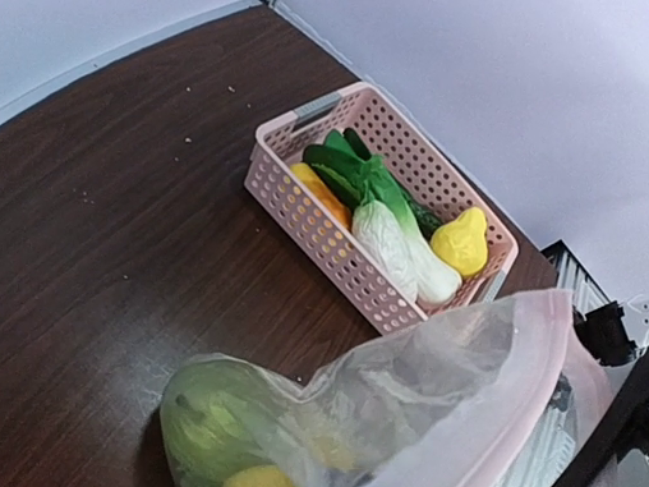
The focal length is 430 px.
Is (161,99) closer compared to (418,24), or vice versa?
(161,99)

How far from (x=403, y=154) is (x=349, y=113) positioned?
90mm

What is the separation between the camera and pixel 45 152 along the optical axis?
38.4 cm

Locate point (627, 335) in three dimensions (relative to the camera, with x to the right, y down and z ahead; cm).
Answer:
(39.3, 11.5, 45.3)

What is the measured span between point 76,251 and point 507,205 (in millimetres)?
682

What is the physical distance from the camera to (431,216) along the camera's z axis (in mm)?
549

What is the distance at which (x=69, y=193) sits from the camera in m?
0.379

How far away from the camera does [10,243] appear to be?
0.331 meters

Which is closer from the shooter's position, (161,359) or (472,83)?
(161,359)

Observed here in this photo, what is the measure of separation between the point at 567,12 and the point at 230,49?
19.27 inches

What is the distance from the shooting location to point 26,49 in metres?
0.366

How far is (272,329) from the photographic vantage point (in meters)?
0.411

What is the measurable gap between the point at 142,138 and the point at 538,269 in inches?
24.45

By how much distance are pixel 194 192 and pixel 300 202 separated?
0.120 metres

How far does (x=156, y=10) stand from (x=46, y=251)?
1.214ft

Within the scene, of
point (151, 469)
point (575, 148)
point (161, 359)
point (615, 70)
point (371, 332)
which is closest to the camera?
point (151, 469)

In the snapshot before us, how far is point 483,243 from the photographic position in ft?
1.619

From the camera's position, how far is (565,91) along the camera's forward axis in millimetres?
560

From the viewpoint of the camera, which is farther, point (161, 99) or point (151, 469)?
point (161, 99)

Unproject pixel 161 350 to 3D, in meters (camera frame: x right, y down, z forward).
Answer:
(-0.145, 0.094, 0.355)

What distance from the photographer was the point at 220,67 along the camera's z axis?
548 millimetres

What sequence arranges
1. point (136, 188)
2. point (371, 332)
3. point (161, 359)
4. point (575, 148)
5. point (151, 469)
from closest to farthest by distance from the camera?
point (151, 469)
point (161, 359)
point (136, 188)
point (371, 332)
point (575, 148)

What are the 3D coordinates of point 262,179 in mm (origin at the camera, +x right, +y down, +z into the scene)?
(-64, -66, 437)
